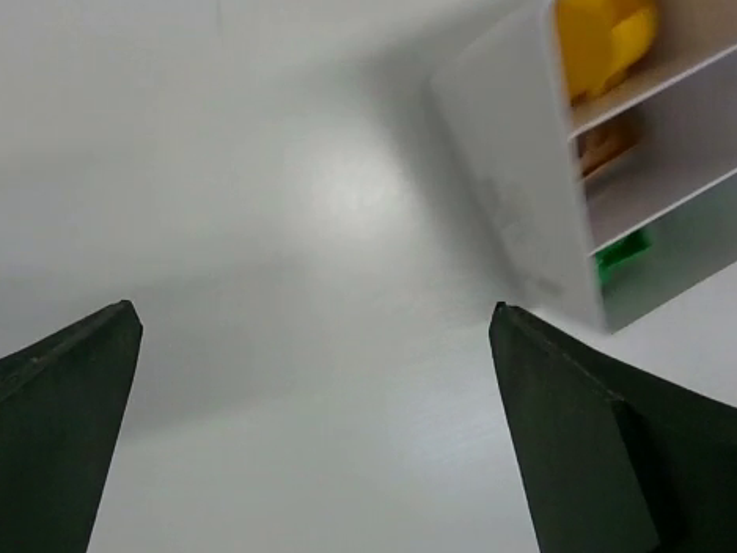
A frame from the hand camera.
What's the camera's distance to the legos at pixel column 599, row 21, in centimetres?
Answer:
25.3
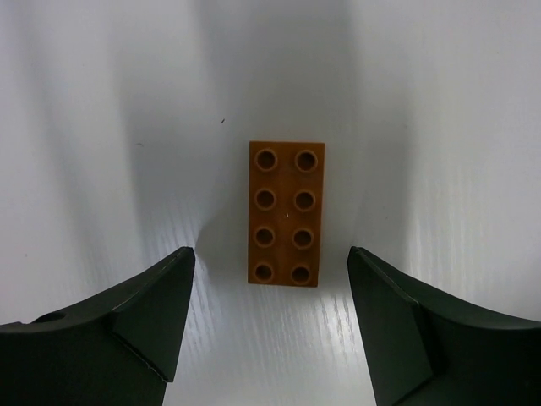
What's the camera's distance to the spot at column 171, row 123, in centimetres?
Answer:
14.6
